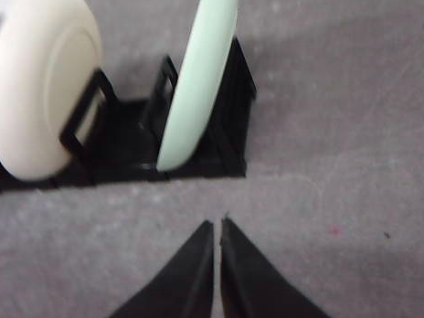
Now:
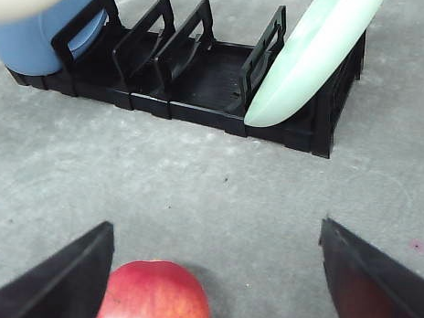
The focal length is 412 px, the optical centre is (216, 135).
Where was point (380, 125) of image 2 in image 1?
[281, 134]
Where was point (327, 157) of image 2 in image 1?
[243, 176]
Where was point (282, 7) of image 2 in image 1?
[166, 57]
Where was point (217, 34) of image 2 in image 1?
[123, 95]
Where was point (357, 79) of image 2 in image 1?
[254, 98]
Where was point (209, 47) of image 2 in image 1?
[117, 110]
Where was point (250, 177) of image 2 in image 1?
[180, 217]
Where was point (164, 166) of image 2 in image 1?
[98, 233]
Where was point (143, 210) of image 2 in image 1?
[86, 282]
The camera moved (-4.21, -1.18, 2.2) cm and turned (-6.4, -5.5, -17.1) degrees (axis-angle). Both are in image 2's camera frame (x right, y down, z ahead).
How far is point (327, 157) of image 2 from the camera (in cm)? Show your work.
Same point in image 1: (243, 176)
Lens distortion: small
Corrected for the turn = (243, 176) rotated by (6.4, 5.5, 17.1) degrees = (276, 143)
Shift in x = 276 - 327 = -51 px
Pixels from centre = 276 - 216 = 60 px
Depth = (focal length * move right - pixels from centre * move ahead) / shift = (412 * (-4.21) - 60 * 2.2) / (-51) = (-1734.52 - 132) / (-51) = -1866.52 / (-51) = 36.6 cm
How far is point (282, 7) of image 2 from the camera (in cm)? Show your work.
Same point in image 1: (166, 57)
Lens distortion: small
Corrected for the turn = (166, 57) rotated by (6.4, 5.5, 17.1) degrees = (237, 3)
Shift in x = 237 - 282 = -45 px
Pixels from centre = 237 - 216 = 21 px
Depth = (focal length * move right - pixels from centre * move ahead) / shift = (412 * (-4.21) - 21 * 2.2) / (-45) = (-1734.52 - 46.2) / (-45) = -1780.72 / (-45) = 39.6 cm
